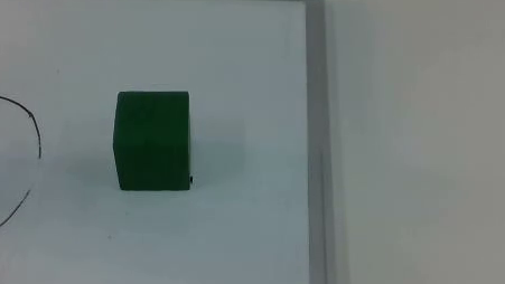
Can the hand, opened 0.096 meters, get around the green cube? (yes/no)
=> yes
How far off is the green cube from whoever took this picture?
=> 0.431 meters
